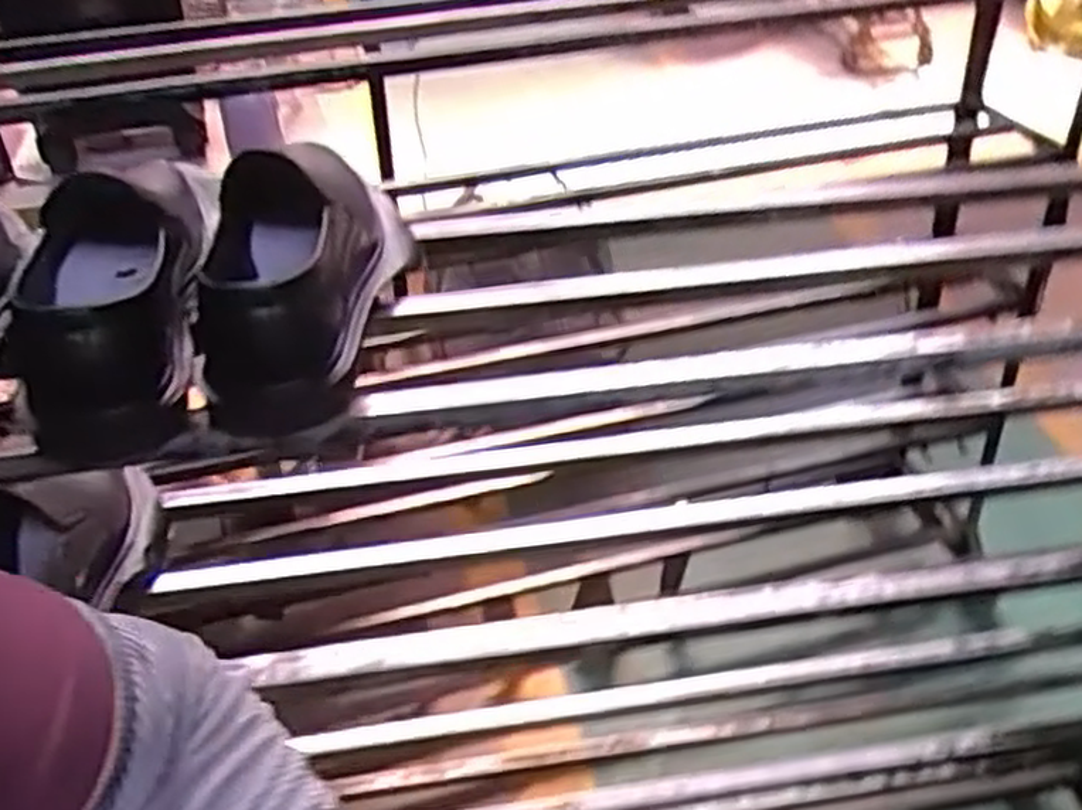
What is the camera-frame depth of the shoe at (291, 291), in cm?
66.5
